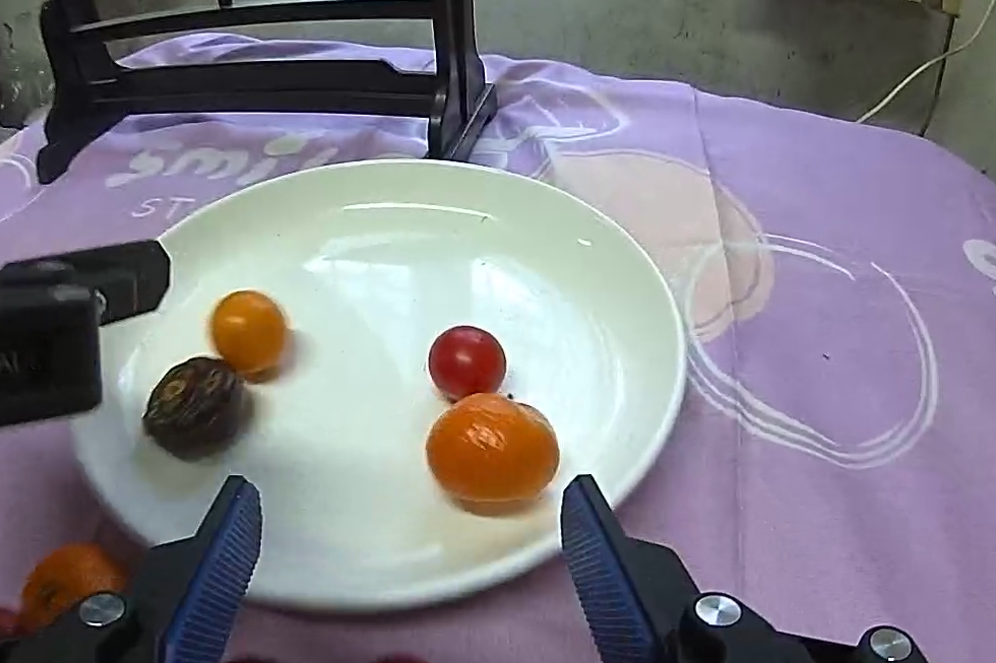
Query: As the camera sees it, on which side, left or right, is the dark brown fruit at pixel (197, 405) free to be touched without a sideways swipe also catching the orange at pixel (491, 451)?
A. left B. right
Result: A.
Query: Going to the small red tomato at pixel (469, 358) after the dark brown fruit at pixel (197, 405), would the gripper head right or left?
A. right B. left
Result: A.
